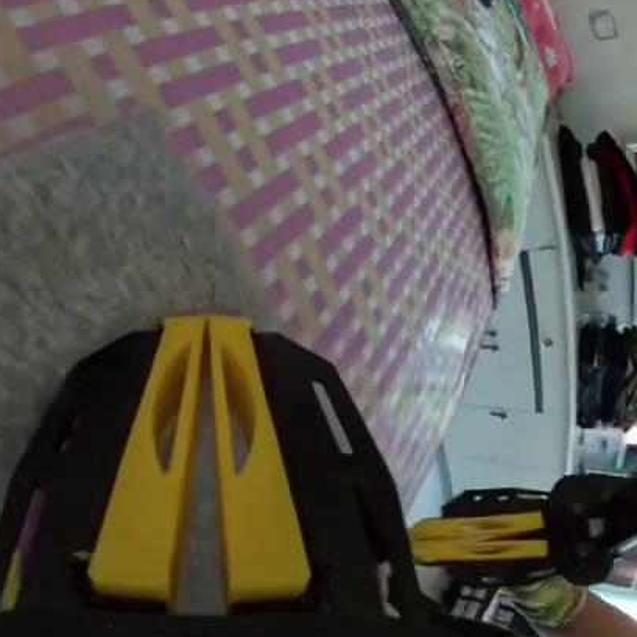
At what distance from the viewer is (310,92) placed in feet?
1.058

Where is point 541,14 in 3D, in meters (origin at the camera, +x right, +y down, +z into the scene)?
(0.949, -1.165, 1.402)

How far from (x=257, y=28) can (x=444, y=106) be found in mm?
387

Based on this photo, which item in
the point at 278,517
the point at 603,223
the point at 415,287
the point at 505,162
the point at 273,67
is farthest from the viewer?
the point at 603,223

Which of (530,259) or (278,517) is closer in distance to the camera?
(278,517)

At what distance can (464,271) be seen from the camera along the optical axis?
0.577 meters

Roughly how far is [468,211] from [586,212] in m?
1.380

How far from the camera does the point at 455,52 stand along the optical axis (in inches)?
21.30

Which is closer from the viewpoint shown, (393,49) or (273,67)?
(273,67)

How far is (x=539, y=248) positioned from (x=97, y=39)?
1.927 meters

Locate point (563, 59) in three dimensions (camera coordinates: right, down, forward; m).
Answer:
(1.111, -1.078, 1.577)

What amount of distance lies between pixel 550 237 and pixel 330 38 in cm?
166.2

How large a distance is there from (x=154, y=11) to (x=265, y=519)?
0.270 metres

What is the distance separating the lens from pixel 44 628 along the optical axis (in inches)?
1.61

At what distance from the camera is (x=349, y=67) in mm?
377

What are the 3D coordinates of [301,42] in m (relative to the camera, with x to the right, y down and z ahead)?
(-0.005, -0.224, 0.319)

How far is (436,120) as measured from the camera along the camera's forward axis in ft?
1.792

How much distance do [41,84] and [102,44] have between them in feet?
0.150

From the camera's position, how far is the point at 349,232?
1.152 ft

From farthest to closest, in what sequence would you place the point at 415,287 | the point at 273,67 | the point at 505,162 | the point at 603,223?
the point at 603,223
the point at 505,162
the point at 415,287
the point at 273,67

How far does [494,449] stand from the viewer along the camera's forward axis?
2.635 meters

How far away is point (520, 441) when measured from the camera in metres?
2.477

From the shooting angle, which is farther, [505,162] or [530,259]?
[530,259]
